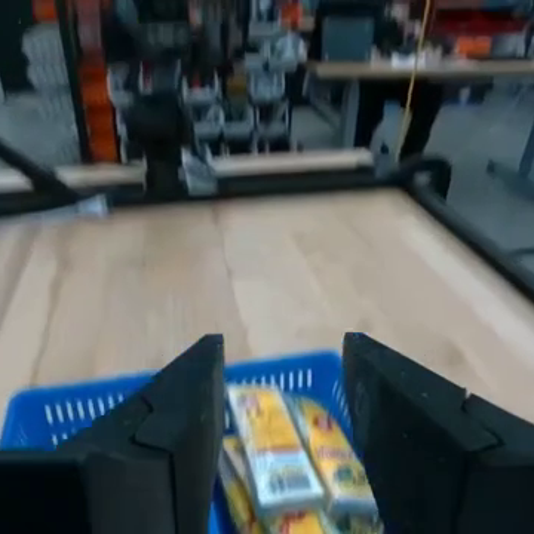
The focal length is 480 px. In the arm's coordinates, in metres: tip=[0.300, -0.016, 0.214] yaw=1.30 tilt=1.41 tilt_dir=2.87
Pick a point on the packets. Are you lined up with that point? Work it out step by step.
Packets: pixel (278, 444)
Spot straight below the gripper: below the picture
Offset right in the picture ≈ 0.013 m
Offset up in the picture ≈ 0.116 m
Picture right, in the arm's axes = (cos(yaw), sin(yaw)) = (cos(1.30), sin(1.30)) = (0.267, 0.964)
Picture up, in the arm's axes = (-sin(yaw), cos(yaw)) = (-0.964, 0.267)
Move = offset right * picture right + offset up * picture up = 0.013 * (0.267, 0.964) + 0.116 * (-0.964, 0.267) = (-0.108, 0.044) m
New position = tip + move = (0.300, -0.016) + (-0.108, 0.044) = (0.192, 0.028) m
Distance to move = sqrt((-0.108)^2 + 0.044^2) = 0.117 m
Lined up (within 0.02 m)? 0.117 >= 0.02, so no
